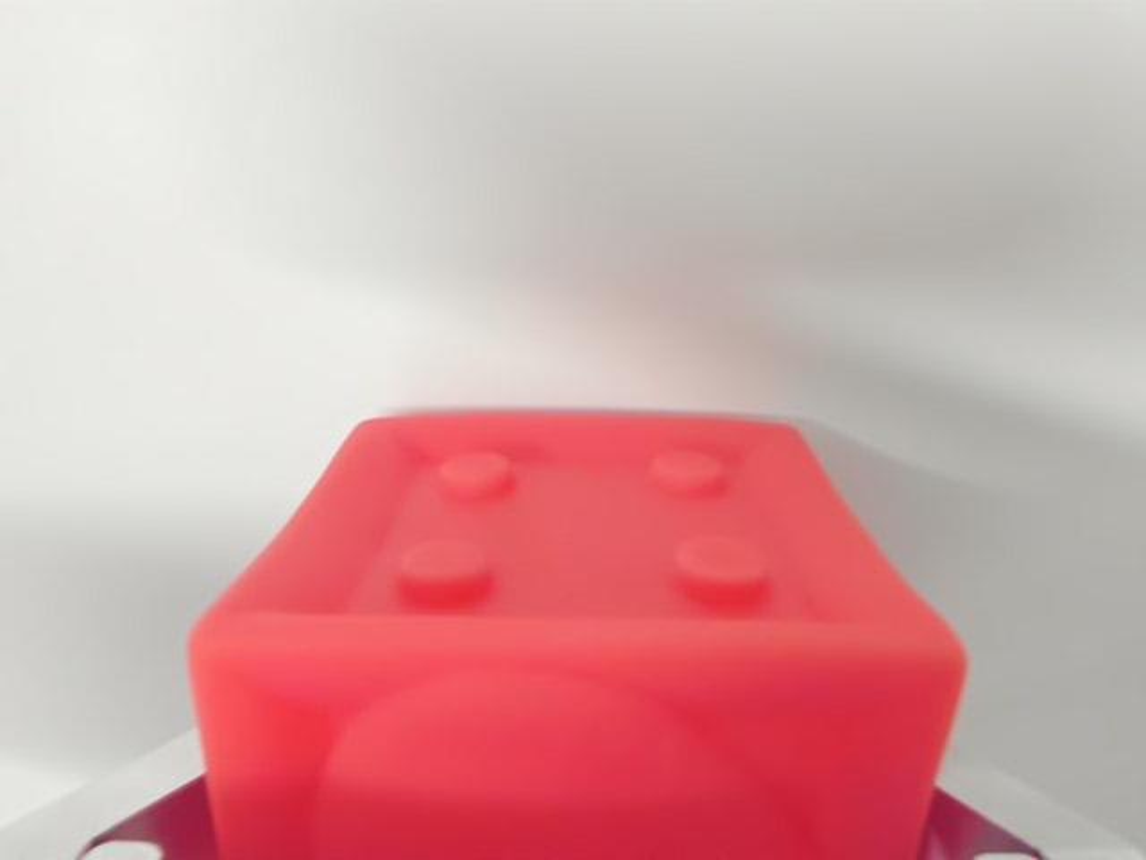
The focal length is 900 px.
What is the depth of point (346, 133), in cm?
10.7
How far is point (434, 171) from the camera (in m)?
0.108
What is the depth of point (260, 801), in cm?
7.3
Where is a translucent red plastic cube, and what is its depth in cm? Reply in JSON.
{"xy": [527, 636], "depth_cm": 6.7}
